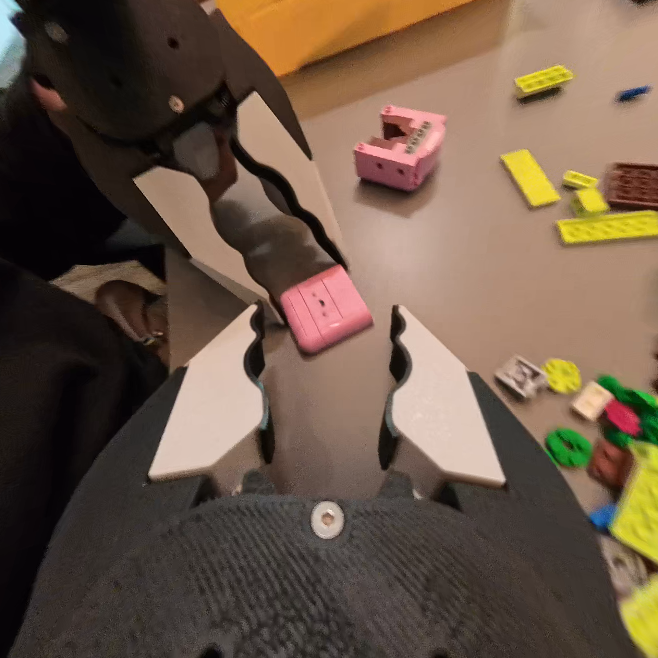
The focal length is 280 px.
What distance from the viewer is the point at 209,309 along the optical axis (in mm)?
200

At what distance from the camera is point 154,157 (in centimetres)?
13.3

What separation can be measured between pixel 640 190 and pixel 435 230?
114 millimetres

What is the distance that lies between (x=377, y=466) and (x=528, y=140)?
0.243m

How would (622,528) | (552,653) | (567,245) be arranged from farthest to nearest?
(567,245) → (622,528) → (552,653)

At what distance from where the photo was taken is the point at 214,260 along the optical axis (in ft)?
0.479

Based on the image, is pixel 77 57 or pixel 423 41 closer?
pixel 77 57

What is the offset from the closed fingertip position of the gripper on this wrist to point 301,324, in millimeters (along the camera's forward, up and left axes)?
(16, -11, 17)

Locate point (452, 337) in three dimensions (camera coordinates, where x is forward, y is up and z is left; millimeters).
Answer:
(158, -5, -70)

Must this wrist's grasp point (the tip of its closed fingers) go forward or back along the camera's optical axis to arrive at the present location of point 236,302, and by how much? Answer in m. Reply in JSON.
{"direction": "forward", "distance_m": 0.045}

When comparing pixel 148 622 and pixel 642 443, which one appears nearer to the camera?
pixel 148 622

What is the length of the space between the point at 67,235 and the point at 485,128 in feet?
1.240

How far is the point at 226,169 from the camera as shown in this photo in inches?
7.29

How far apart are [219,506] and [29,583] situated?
166 millimetres

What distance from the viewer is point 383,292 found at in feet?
0.580

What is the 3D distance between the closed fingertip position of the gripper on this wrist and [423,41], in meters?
0.299

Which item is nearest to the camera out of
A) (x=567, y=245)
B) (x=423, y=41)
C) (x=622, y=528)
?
(x=622, y=528)

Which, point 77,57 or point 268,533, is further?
point 77,57

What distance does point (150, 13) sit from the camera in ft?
0.376

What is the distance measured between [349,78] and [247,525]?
0.355 meters

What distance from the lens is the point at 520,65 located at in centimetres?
22.7

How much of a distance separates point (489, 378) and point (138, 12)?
228 millimetres

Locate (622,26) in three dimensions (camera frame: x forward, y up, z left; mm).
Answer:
(220, 241, -233)

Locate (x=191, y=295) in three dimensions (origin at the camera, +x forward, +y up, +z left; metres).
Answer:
(0.208, 0.025, 0.104)

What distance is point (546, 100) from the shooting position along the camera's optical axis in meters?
0.208

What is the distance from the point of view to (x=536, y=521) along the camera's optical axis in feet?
0.175

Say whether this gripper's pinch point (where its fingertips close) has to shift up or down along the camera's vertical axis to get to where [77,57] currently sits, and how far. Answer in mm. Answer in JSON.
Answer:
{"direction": "up", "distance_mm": 93}
